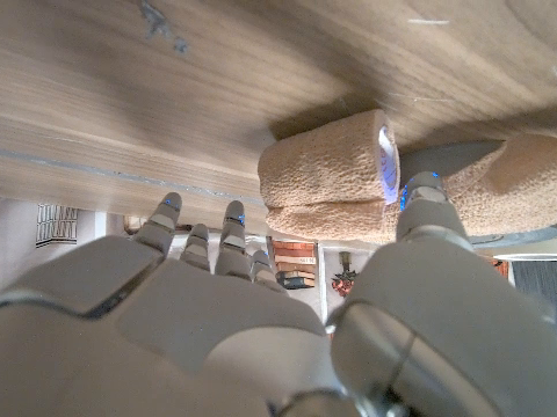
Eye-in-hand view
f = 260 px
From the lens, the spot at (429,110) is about 15.0cm away.
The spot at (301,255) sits 65.7cm from the camera.
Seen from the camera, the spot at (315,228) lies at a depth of 16.2cm.
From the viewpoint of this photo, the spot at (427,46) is 11.2cm away.
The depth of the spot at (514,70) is 12.2cm.
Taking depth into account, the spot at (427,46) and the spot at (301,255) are 57.2cm apart.
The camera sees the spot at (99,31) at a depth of 10.8cm.
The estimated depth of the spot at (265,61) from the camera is 12.1cm.
